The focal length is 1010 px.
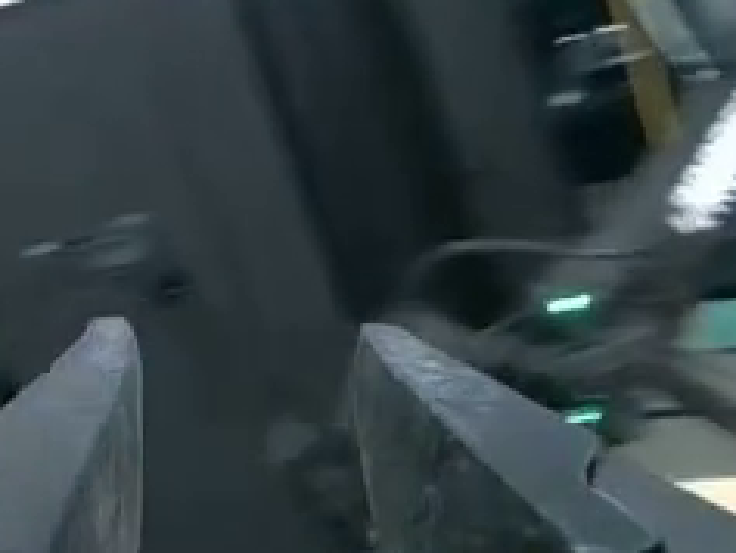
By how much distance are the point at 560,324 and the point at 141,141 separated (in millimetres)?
2148

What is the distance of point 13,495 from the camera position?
2.58 inches

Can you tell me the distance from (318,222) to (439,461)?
2.801 meters

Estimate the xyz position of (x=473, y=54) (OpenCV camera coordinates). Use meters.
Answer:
(0.296, -0.649, 2.999)

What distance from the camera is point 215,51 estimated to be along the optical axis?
8.814 feet

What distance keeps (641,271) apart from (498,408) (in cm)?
48.3

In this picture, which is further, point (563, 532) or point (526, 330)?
point (526, 330)

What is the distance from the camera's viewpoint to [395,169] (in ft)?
9.647

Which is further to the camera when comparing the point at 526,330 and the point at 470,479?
the point at 526,330

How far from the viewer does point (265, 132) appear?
2755mm

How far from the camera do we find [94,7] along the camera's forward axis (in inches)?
98.69

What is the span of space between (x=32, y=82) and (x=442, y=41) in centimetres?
118.4

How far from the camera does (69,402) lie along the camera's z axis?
8.2cm

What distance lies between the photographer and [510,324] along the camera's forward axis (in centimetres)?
57.3

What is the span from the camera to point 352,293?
9.572ft

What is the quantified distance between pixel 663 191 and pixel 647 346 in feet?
0.278

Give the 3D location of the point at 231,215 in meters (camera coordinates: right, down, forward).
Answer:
(-0.369, -0.162, 2.678)

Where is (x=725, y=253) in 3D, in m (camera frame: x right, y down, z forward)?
(0.184, -0.014, 0.577)

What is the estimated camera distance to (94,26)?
2.504 m

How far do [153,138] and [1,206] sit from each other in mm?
447

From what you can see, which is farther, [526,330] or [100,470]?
[526,330]
